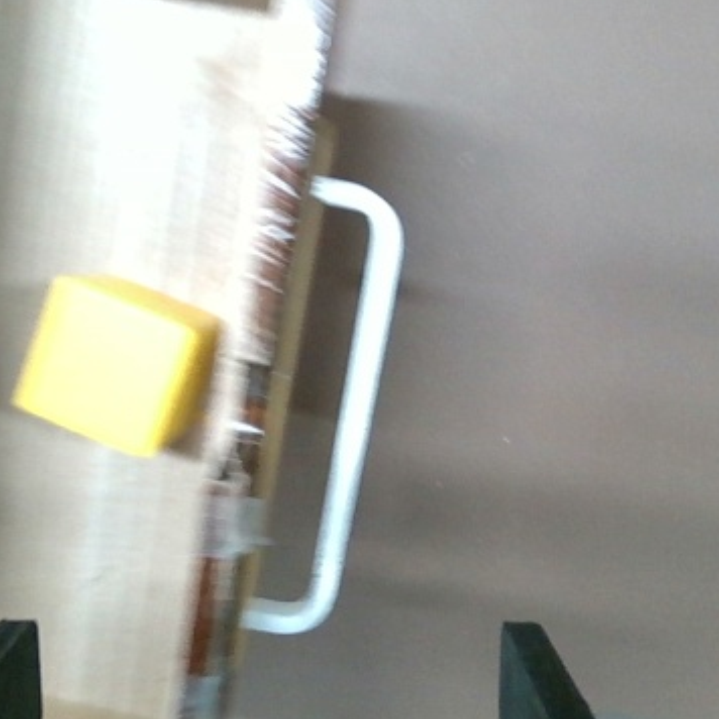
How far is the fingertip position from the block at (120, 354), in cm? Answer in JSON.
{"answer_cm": 13.2}
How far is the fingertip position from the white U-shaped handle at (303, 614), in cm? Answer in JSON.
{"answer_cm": 13.2}
